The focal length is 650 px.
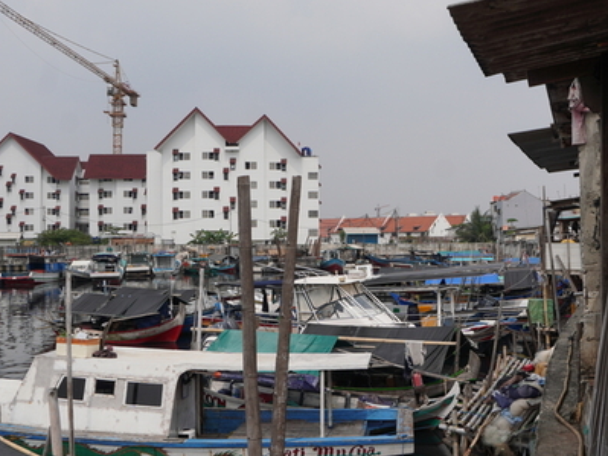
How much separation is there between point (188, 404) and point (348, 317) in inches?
286

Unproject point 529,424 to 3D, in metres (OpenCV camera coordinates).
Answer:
(2.58, 2.25, 7.23)

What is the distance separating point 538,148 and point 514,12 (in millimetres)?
6354

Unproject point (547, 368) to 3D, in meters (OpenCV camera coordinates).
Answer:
(3.35, 1.93, 8.67)

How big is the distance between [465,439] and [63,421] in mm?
6623

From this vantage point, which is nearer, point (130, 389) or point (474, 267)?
point (130, 389)

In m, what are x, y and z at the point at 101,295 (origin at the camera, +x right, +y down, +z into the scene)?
(-7.21, 2.41, 24.24)

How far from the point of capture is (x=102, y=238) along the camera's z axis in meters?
68.1

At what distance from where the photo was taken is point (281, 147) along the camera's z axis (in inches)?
2381

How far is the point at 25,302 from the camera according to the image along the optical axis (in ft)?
130

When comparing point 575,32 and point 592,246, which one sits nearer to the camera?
point 575,32

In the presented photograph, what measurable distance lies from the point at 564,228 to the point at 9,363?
18.6m

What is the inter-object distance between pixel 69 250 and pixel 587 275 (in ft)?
189

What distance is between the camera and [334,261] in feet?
135

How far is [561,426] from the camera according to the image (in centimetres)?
570

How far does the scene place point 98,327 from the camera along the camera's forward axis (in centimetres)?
2349

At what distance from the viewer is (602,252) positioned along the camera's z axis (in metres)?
5.17

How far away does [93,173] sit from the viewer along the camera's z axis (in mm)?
69037

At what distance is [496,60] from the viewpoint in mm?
4373

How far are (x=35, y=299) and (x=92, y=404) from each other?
1291 inches

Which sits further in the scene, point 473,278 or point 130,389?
point 473,278

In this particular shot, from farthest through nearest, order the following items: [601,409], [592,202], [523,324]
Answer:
1. [523,324]
2. [592,202]
3. [601,409]

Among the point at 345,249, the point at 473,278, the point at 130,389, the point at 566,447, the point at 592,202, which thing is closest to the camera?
the point at 566,447
